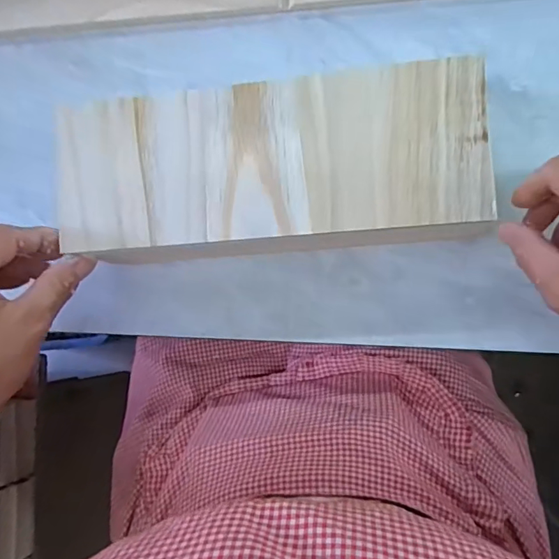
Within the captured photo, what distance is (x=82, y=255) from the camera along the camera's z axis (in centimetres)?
33.3

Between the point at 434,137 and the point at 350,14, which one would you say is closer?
the point at 434,137

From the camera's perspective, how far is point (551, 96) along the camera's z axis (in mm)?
329

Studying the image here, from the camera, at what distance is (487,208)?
0.903 ft

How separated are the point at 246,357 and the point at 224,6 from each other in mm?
300

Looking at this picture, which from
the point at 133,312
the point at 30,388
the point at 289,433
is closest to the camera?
the point at 289,433

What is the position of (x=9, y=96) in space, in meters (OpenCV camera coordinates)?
(-0.220, -0.149, 0.420)

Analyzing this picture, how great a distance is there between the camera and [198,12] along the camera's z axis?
0.39 metres

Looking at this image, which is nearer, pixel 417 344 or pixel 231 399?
pixel 417 344

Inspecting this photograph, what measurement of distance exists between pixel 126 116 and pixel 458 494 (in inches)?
13.53

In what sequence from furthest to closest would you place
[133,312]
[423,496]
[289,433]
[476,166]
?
[133,312] > [289,433] > [423,496] > [476,166]

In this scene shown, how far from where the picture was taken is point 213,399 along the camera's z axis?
1.431 ft

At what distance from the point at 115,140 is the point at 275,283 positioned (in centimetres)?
14.5

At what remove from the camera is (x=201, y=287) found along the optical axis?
384mm

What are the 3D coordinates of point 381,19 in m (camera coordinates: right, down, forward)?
(0.076, -0.192, 0.360)

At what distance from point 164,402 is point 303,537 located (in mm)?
283

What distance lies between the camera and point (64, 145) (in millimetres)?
337

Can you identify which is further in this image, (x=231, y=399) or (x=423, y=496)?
(x=231, y=399)

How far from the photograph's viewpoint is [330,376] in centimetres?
42.2

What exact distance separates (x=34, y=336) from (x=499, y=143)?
0.34 meters

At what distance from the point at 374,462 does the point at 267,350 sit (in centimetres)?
17.7

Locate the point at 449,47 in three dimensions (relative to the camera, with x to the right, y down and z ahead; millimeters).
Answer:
(125, -169, 348)

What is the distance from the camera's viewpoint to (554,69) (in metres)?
0.33
